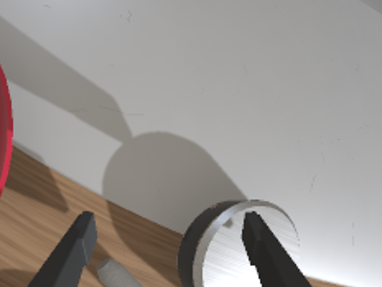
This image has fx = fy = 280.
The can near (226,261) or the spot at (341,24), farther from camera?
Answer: the spot at (341,24)
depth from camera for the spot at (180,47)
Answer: approx. 8.5 inches
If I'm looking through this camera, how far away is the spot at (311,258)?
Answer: approx. 9.2 inches
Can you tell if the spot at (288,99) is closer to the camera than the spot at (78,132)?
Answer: no
